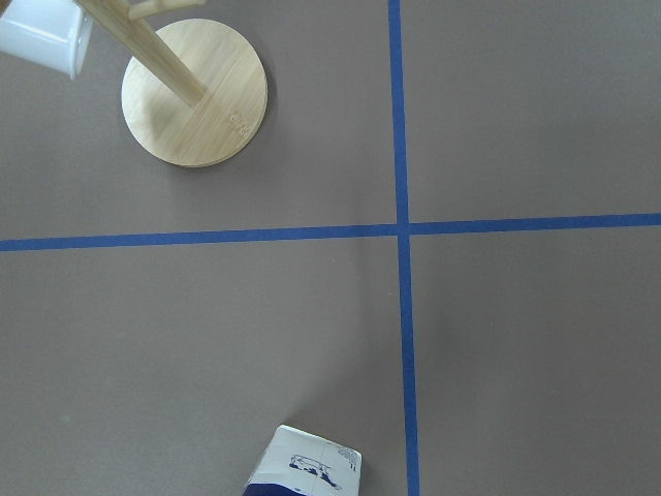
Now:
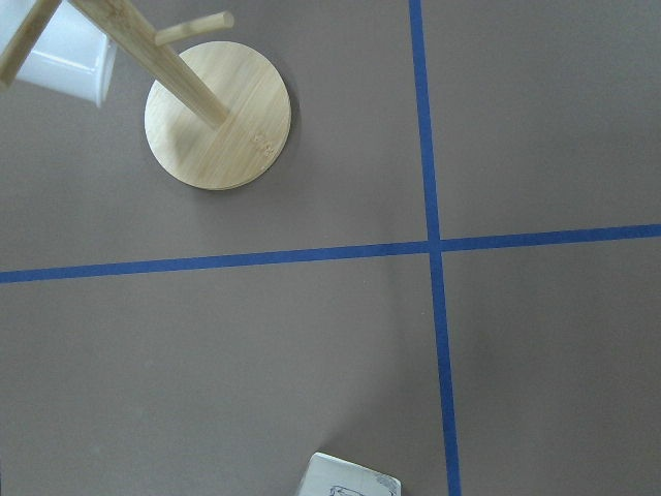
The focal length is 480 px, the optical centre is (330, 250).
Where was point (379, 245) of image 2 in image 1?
[349, 227]
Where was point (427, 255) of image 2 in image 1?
[395, 238]
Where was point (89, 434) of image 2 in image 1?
[59, 403]
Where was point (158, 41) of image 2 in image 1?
[132, 15]
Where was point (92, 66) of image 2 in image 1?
[65, 37]
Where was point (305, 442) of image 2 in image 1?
[270, 415]
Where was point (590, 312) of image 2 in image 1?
[547, 297]
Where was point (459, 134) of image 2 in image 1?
[430, 122]
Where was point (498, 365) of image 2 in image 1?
[458, 345]
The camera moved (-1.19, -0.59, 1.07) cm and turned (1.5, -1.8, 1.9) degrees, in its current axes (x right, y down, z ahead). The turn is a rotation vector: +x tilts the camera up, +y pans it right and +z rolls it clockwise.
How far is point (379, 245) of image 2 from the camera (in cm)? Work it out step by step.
In image 1: (349, 227)
Lens distortion: small
Corrected for the turn = (349, 227) rotated by (-1.5, 1.8, -1.9) degrees = (364, 239)
Disparity in x = 364 - 379 = -15 px
Pixels from centre = 364 - 330 = 34 px
Depth = (focal length * move right - pixels from centre * move ahead) / disparity = (480 * (-1.19) - 34 * 1.07) / (-15) = (-571.2 - 36.38) / (-15) = -607.58 / (-15) = 40.5 cm
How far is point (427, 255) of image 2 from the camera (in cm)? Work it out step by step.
In image 1: (395, 238)
Lens distortion: small
Corrected for the turn = (395, 238) rotated by (-1.5, 1.8, -1.9) degrees = (410, 248)
Disparity in x = 410 - 427 = -17 px
Pixels from centre = 410 - 330 = 80 px
Depth = (focal length * move right - pixels from centre * move ahead) / disparity = (480 * (-1.19) - 80 * 1.07) / (-17) = (-571.2 - 85.6) / (-17) = -656.8 / (-17) = 38.6 cm
